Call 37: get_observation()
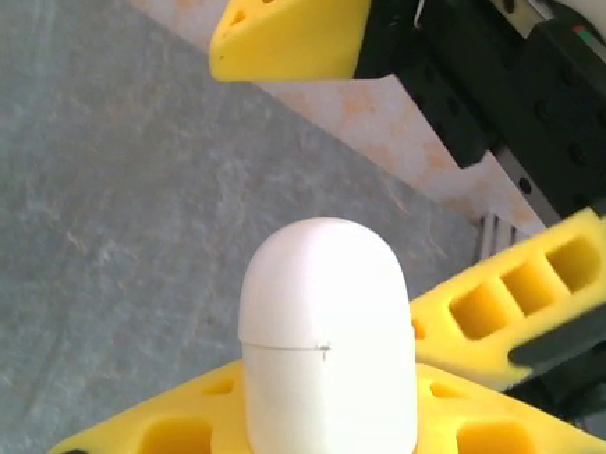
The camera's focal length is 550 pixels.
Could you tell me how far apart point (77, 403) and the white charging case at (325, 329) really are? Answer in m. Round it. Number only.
0.37
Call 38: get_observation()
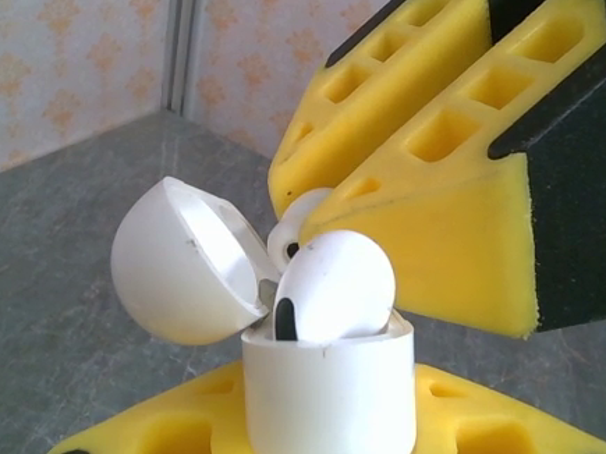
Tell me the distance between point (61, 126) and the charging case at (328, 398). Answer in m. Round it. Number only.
0.75
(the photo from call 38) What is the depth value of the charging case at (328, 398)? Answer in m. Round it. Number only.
0.06
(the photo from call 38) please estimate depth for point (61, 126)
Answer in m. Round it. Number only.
0.73
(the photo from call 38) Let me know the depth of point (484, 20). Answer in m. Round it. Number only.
0.11
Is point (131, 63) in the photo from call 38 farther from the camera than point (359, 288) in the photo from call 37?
Yes.
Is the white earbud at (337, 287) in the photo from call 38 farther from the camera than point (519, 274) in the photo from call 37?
No.
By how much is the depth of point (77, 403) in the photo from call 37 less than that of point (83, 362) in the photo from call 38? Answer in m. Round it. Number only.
0.08
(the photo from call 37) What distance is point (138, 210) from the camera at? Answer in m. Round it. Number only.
0.51
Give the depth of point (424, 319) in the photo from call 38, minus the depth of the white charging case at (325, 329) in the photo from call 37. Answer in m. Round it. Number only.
0.53
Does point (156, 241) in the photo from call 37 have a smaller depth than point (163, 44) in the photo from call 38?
Yes.
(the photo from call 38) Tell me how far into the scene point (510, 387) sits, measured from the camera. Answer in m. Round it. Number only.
0.54
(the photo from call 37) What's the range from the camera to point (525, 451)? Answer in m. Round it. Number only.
0.07
